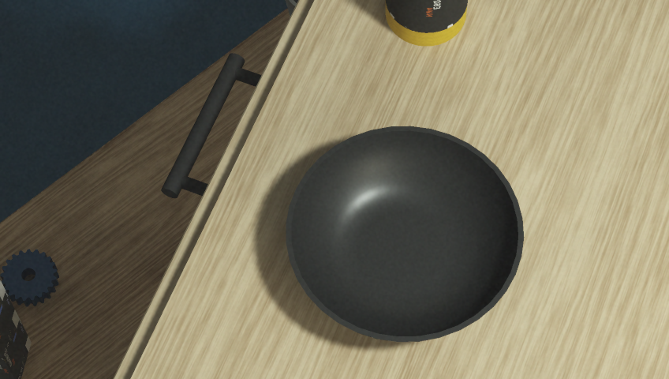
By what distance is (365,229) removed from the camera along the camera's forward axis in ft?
3.04

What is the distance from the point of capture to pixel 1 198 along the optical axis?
2119 mm

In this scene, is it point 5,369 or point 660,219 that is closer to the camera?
point 660,219

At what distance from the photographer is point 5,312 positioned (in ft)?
3.97

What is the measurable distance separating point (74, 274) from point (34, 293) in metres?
0.04

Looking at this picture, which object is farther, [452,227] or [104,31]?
[104,31]

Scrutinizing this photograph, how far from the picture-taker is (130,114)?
2.17 m

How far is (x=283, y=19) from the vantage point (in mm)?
1425

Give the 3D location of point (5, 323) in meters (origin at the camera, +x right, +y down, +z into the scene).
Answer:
(-0.241, 0.098, 1.216)

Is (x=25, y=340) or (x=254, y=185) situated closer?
(x=254, y=185)

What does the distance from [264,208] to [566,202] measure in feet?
0.56

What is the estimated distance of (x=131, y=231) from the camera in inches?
52.68

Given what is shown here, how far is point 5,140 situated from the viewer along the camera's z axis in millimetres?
2156

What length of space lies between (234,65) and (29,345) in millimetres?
370

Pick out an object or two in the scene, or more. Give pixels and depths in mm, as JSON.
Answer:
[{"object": "bowl", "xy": [405, 234], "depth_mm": 926}]

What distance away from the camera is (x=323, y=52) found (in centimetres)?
98.4

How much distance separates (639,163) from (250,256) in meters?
0.23

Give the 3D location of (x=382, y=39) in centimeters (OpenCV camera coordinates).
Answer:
(2.8, -8.9, 98.8)
